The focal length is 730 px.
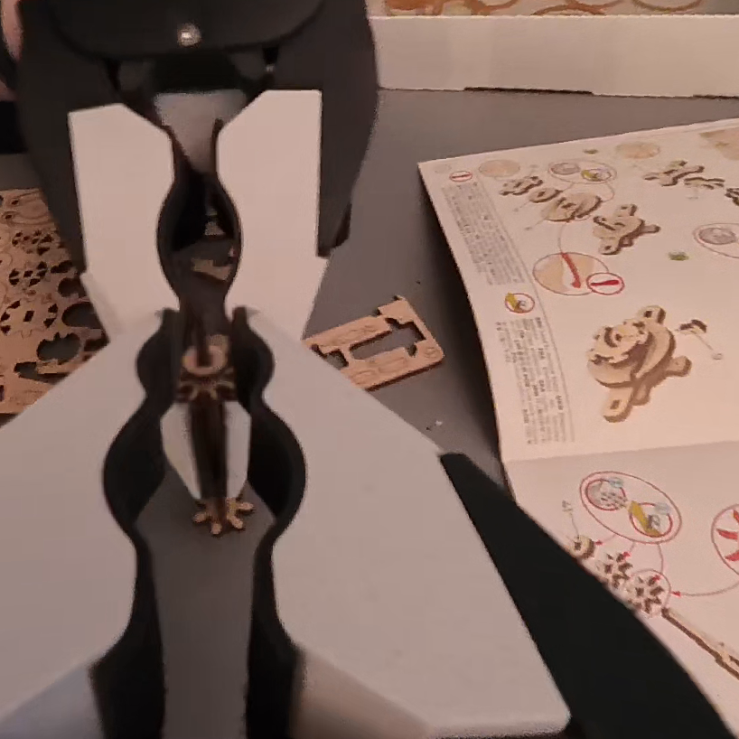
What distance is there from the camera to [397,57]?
1.121 ft

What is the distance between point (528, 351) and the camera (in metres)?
0.232

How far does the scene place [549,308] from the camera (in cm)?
24.1

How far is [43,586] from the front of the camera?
0.071 meters

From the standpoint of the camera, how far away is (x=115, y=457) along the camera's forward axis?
0.090 m

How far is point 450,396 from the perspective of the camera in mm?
241

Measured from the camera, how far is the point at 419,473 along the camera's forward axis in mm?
95
